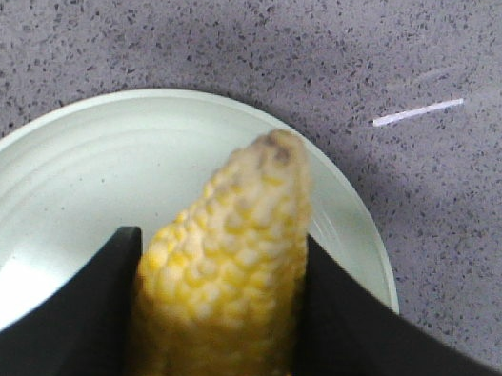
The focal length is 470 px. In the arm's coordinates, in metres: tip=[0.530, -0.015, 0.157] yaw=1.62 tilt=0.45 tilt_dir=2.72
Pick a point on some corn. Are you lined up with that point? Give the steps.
Corn: pixel (220, 282)
Going straight down, the gripper lands at: (216, 261)
Error right in the image: about -0.007 m
Error up in the image: about 0.002 m
Image right, in the arm's axes = (cos(yaw), sin(yaw)) = (cos(1.62), sin(1.62)) = (-0.049, 0.999)
Image up, in the arm's axes = (-sin(yaw), cos(yaw)) = (-0.999, -0.049)
Move = error right * image right + error up * image up = -0.007 * (-0.049, 0.999) + 0.002 * (-0.999, -0.049) = (-0.002, -0.007) m
Goal = tip + move = (0.530, -0.015) + (-0.002, -0.007) = (0.528, -0.022) m
Distance to move = sqrt((-0.002)^2 + (-0.007)^2) = 0.007 m
Lined up (within 0.02 m)? 0.007 < 0.02, so yes
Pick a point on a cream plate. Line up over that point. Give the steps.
Cream plate: pixel (106, 163)
Going straight down, the gripper lands at: (216, 261)
Error right in the image: about -0.028 m
Error up in the image: about 0.023 m
Image right, in the arm's axes = (cos(yaw), sin(yaw)) = (cos(1.62), sin(1.62)) = (-0.049, 0.999)
Image up, in the arm's axes = (-sin(yaw), cos(yaw)) = (-0.999, -0.049)
Move = error right * image right + error up * image up = -0.028 * (-0.049, 0.999) + 0.023 * (-0.999, -0.049) = (-0.022, -0.029) m
Goal = tip + move = (0.530, -0.015) + (-0.022, -0.029) = (0.508, -0.044) m
Distance to move = sqrt((-0.022)^2 + (-0.029)^2) = 0.036 m
Lined up to begin with (within 0.02 m)? 0.036 >= 0.02, so no
